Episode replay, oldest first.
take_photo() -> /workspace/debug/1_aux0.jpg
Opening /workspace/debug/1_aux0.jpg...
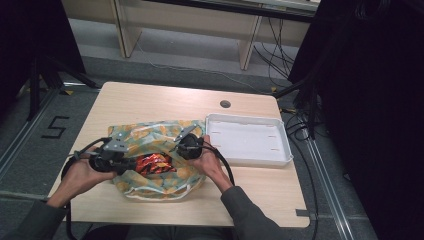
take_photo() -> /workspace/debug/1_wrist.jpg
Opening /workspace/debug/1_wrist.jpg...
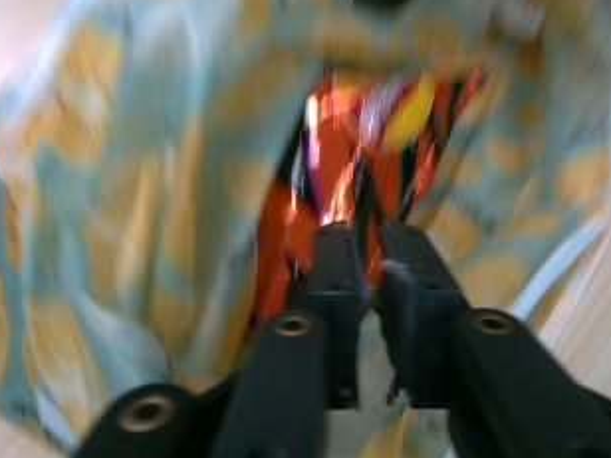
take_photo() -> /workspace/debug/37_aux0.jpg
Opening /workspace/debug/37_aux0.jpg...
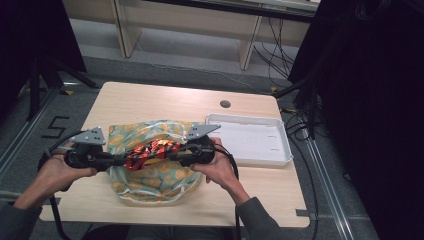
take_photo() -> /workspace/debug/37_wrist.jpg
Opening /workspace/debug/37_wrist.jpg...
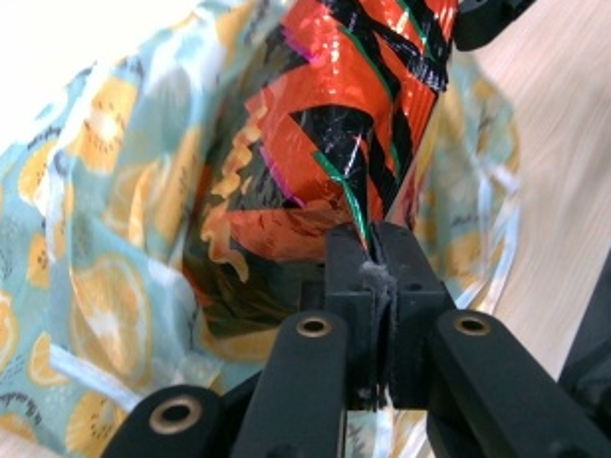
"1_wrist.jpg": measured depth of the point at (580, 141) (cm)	22.1
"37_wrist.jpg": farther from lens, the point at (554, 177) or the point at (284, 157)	point at (554, 177)
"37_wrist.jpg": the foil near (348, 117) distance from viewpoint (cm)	10.6
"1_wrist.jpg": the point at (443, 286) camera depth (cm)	7.7
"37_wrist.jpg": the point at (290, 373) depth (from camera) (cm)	6.2
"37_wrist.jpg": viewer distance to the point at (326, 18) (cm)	11.8
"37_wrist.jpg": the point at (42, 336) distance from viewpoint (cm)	24.0
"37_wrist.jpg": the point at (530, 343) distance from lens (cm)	25.7
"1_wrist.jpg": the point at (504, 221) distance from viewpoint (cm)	21.0
